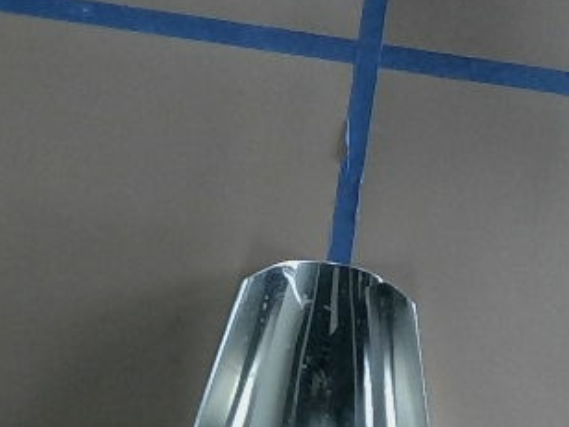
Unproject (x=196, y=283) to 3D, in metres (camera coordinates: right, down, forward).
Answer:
(-0.036, 0.029, 0.360)

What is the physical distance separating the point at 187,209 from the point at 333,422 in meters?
0.107

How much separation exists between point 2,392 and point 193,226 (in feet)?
0.340

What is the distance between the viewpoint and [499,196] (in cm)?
35.8

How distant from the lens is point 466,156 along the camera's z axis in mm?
360

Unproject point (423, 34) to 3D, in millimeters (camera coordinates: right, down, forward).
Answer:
(59, -75, 366)

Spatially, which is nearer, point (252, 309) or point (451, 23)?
point (252, 309)

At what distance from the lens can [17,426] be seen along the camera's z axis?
357 mm

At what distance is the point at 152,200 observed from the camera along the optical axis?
364mm

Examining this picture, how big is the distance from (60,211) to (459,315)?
17.2cm

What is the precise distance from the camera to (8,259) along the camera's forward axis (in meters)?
0.364

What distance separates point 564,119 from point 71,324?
0.224 metres

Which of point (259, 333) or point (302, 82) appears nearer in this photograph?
point (259, 333)

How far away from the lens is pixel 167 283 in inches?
14.19

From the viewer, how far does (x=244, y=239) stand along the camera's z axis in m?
0.361

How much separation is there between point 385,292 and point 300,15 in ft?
0.399

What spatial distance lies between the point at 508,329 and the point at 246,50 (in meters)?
0.161

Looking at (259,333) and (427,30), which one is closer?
(259,333)

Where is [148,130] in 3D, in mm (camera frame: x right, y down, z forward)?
(-56, -34, 367)

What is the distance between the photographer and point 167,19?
370 millimetres

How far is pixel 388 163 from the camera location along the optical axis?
361mm
